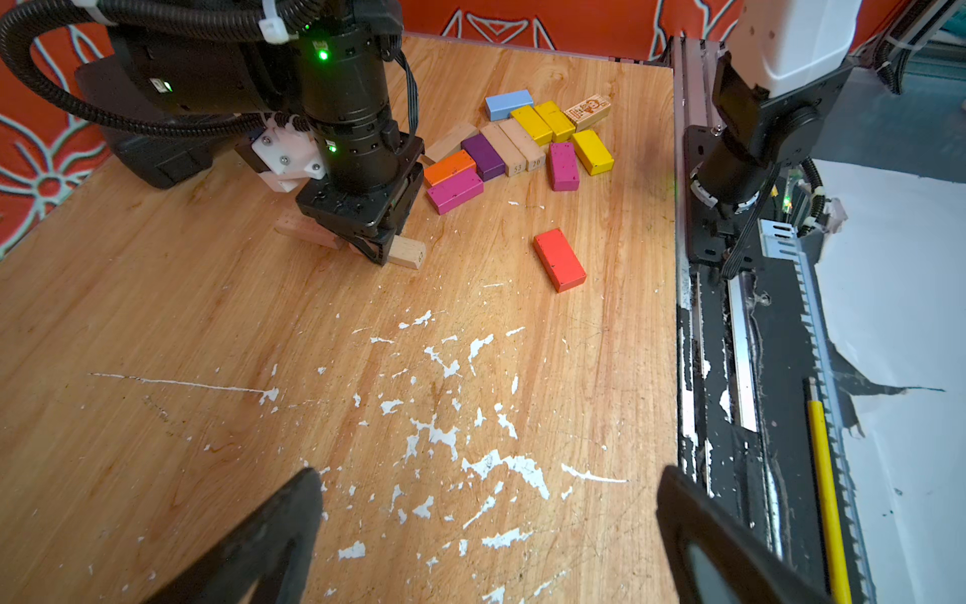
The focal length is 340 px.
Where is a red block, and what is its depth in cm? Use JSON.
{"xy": [558, 259], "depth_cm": 34.3}
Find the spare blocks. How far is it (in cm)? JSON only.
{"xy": [524, 141], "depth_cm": 42.1}
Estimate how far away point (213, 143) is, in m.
0.419
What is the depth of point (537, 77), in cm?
50.5
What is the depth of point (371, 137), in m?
0.227
